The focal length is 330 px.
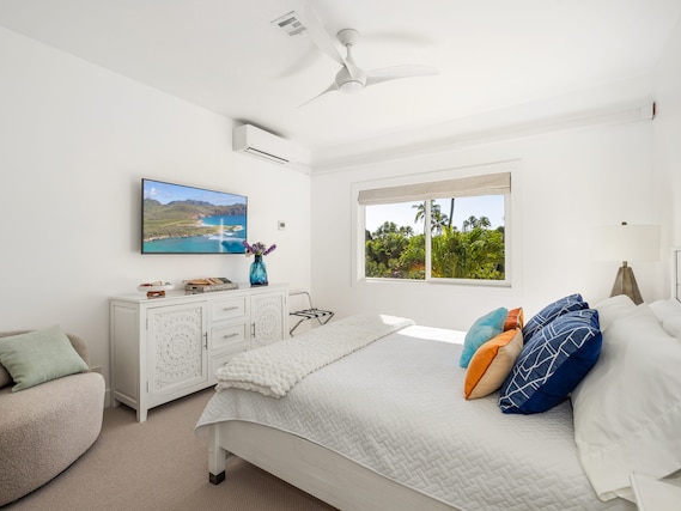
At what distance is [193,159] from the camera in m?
3.25

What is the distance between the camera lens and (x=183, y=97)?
3.09 m

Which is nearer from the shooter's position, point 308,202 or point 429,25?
point 429,25

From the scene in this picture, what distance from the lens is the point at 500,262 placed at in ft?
11.4

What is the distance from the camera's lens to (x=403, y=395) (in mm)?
1418

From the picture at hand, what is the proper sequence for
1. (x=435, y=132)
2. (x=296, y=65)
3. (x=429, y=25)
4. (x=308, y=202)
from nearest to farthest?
(x=429, y=25)
(x=296, y=65)
(x=435, y=132)
(x=308, y=202)

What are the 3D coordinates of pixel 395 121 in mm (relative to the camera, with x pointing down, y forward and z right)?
(-1456, 3643, 594)

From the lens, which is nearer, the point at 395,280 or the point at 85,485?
the point at 85,485

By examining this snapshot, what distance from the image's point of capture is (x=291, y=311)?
4.32 meters

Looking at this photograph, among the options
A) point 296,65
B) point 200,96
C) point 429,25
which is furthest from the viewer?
point 200,96

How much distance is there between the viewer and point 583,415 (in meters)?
1.09

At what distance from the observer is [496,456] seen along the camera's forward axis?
42.4 inches

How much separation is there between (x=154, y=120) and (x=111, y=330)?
1.82 m

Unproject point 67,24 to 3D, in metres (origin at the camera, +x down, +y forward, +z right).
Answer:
(-1.47, 2.12, -1.74)

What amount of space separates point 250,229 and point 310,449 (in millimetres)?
2777

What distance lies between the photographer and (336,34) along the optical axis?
2.19m

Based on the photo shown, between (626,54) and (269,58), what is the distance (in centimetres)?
260

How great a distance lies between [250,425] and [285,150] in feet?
10.2

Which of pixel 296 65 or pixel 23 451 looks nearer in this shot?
pixel 23 451

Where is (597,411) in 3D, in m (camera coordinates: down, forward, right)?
(0.48, 1.05, 0.80)

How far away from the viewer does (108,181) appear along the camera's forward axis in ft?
8.66

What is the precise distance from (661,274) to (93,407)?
13.3ft

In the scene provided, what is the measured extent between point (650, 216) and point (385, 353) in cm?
253
